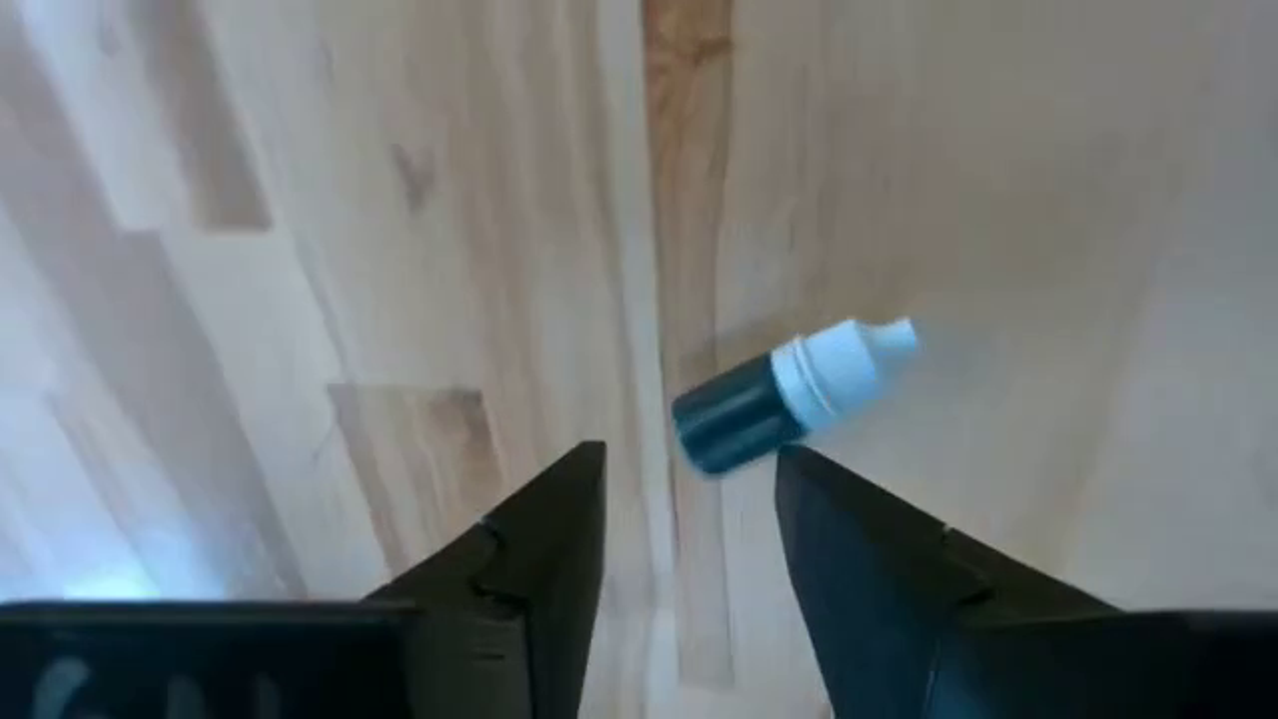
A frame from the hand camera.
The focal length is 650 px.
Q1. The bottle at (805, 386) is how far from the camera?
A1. That's 5.0 in.

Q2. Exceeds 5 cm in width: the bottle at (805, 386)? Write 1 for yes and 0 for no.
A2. 0

